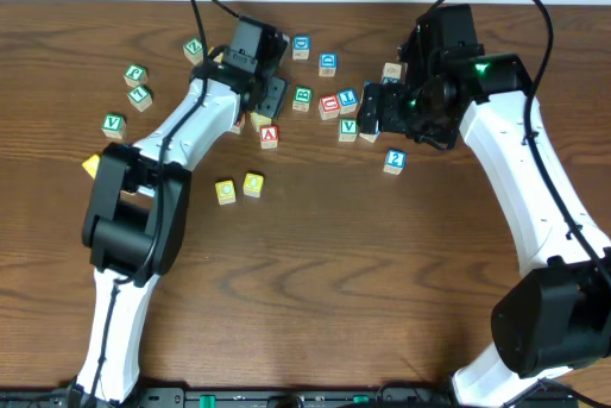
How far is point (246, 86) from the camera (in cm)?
69.9
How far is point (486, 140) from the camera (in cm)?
52.1
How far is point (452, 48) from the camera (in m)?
0.598
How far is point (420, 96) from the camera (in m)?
0.663
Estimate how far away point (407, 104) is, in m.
0.694
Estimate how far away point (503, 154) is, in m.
0.499
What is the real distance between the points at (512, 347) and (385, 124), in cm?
32.5
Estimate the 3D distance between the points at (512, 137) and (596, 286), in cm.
15.1
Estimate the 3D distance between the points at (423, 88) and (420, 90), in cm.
0.6
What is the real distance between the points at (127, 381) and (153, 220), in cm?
24.8
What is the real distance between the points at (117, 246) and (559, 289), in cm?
40.3
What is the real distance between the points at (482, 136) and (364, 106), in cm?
22.6
